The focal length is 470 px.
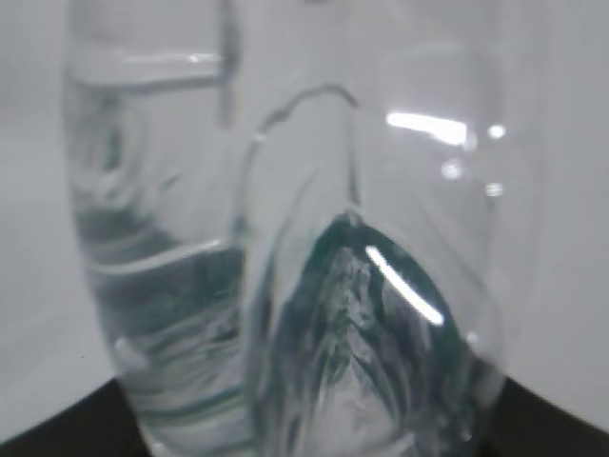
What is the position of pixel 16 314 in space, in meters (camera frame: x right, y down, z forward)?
(-0.123, 0.044, 0.199)

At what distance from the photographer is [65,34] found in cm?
21.8

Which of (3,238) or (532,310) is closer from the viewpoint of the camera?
(3,238)

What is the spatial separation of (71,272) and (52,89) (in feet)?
0.287

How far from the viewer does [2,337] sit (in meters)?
0.193

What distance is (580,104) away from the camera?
378mm

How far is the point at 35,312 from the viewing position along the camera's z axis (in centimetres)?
21.0

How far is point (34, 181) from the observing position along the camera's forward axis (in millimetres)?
204

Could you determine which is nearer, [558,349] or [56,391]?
[56,391]

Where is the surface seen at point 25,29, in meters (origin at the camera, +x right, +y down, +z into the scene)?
(-0.117, -0.076, 0.195)

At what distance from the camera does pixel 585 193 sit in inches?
14.94

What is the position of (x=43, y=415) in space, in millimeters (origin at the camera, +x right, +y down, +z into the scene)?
(-122, 94, 217)

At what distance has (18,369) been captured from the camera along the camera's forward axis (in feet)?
0.661

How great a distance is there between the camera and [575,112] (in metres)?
0.380

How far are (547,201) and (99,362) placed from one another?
1.119 ft

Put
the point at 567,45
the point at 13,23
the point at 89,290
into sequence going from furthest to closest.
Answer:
the point at 567,45, the point at 89,290, the point at 13,23

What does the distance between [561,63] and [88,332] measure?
390 millimetres

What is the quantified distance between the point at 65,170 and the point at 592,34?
38.7cm

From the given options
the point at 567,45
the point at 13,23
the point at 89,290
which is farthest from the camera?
the point at 567,45

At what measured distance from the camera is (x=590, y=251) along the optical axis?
14.83 inches

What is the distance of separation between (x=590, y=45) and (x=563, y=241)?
0.512ft

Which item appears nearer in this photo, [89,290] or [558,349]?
[89,290]
